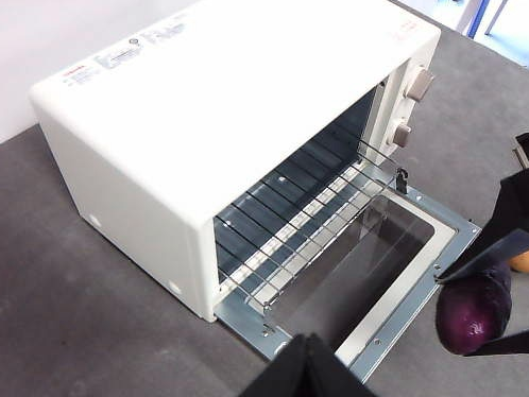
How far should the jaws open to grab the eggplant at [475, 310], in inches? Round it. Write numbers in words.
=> two inches
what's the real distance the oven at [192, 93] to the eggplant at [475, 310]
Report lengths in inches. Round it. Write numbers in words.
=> eleven inches
